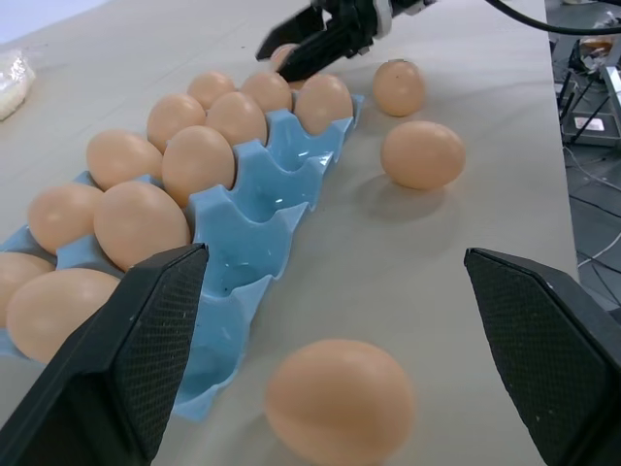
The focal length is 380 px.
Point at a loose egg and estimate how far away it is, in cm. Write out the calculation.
Location: (340, 397)
Edges: (265, 402), (413, 402)
Span in the image = 413 - 265 = 148 px
Physical span ≈ 4.7 cm
Distance from the camera = focal length * physical span / span in the image = 380 * 4.7 / 148 = 12.1 cm
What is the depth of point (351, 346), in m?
0.125
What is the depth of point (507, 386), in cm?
8.2
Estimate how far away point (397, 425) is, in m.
0.112
